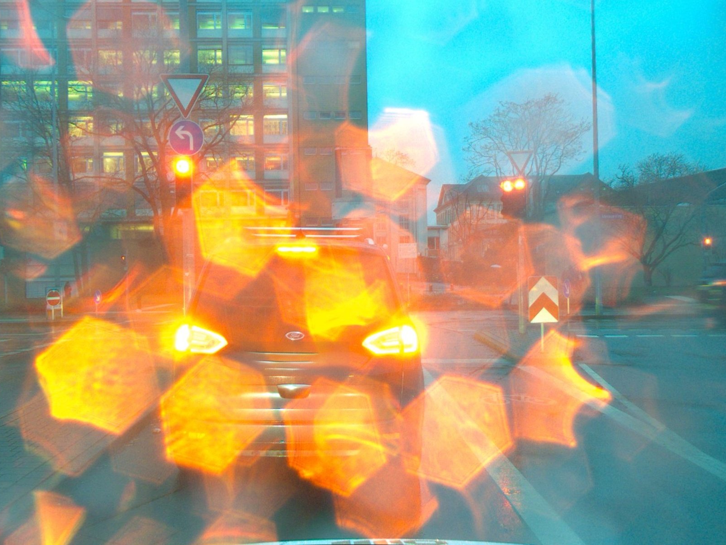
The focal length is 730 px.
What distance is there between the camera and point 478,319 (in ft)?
41.4

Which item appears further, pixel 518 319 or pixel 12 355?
pixel 12 355

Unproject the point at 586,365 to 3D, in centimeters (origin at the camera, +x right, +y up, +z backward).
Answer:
(372, -147, -1225)

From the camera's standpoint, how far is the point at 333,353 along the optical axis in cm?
471

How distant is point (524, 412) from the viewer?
12392mm

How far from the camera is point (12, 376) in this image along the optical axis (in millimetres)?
27397

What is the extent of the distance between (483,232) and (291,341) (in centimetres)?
849

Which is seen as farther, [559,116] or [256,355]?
[559,116]

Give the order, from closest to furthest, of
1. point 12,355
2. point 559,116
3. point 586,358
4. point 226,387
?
point 226,387 < point 586,358 < point 559,116 < point 12,355

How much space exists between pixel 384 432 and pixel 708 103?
9410mm

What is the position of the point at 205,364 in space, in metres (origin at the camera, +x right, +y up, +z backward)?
(-1.01, -0.56, -4.70)

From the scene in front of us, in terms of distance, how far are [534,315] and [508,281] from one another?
2.29 feet

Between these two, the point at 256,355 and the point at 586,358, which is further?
the point at 586,358

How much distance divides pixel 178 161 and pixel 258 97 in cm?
172

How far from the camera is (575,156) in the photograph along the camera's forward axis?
1530cm

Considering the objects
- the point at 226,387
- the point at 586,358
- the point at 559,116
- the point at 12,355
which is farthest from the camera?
the point at 12,355

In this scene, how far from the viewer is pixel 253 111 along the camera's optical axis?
1264 centimetres

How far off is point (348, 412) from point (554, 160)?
12.0 meters

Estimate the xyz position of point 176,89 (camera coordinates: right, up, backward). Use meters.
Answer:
(-3.17, 2.97, -12.42)

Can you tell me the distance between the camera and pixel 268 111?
1264cm

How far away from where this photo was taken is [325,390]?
15.3 feet

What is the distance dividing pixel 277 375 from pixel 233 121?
28.5ft

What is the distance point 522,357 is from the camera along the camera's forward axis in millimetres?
12527
